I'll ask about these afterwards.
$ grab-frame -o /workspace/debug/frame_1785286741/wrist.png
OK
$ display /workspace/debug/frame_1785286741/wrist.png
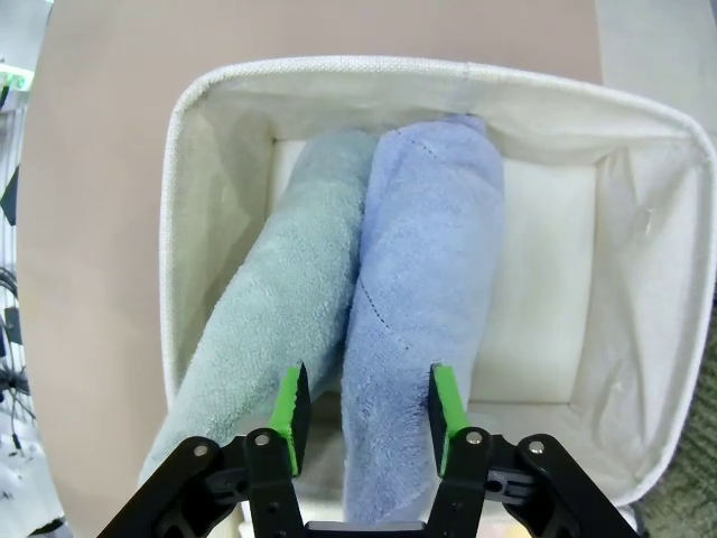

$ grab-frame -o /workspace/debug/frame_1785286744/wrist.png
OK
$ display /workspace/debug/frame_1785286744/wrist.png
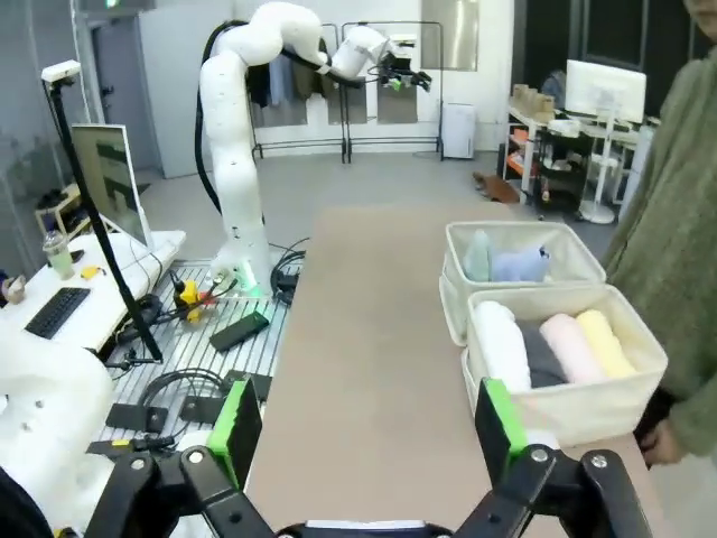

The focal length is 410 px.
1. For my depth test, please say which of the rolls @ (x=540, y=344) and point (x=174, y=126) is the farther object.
Point (x=174, y=126)
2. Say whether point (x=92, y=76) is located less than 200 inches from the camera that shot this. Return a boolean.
True
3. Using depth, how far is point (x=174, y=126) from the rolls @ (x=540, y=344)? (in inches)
Roughly 166.9 inches
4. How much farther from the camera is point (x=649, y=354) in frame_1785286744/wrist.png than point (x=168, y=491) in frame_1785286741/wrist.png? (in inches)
16.7 inches
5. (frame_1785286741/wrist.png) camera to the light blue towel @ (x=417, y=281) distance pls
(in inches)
Roughly 6.8 inches
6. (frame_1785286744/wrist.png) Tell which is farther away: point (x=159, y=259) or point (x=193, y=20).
Point (x=193, y=20)
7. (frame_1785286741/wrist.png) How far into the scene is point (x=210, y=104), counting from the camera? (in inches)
Roughly 7.1 inches
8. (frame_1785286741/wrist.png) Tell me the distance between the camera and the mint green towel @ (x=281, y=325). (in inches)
Roughly 7.1 inches
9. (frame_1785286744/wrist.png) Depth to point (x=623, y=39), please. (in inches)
Roughly 118.2 inches
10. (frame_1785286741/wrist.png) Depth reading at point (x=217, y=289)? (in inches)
Roughly 9.0 inches
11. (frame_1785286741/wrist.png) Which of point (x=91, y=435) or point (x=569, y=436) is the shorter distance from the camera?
Point (x=569, y=436)
